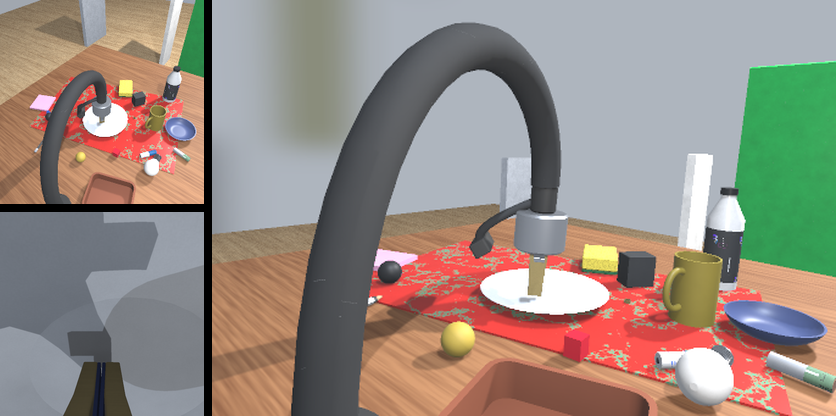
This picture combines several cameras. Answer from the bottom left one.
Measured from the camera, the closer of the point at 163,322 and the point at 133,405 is the point at 163,322.
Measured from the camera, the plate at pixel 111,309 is 3.3 in away.
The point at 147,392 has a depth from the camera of 4.6 in.
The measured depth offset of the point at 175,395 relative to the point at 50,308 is 1.4 in.
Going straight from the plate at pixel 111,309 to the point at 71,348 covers 1.3 in.
